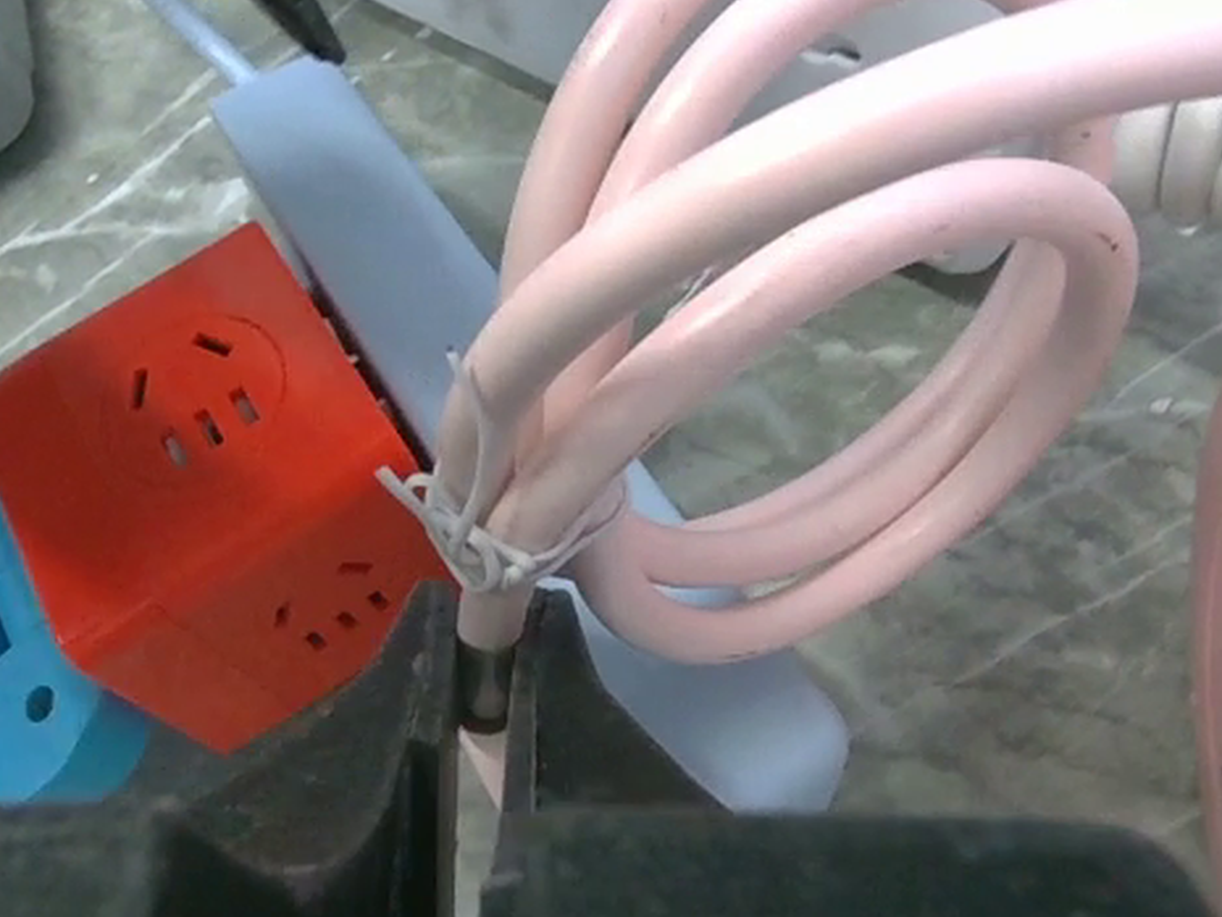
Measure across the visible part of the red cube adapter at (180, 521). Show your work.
Actual size ≈ 5.7 cm
Edge pixels: (43, 604), (379, 402)
Apparent size = √((379 − 43)² + (604 − 402)²) = 392 px
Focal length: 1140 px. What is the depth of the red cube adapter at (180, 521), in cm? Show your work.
Depth = focal length × actual size ÷ apparent size = 1140 × 5.7 ÷ 392 = 16.6 cm
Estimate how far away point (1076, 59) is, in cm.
7.1
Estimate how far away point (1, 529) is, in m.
0.198
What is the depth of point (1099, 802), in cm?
17.9
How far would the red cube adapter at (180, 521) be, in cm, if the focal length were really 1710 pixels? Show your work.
Depth = focal length × actual size ÷ apparent size = 1710 × 5.7 ÷ 392 = 24.9 cm
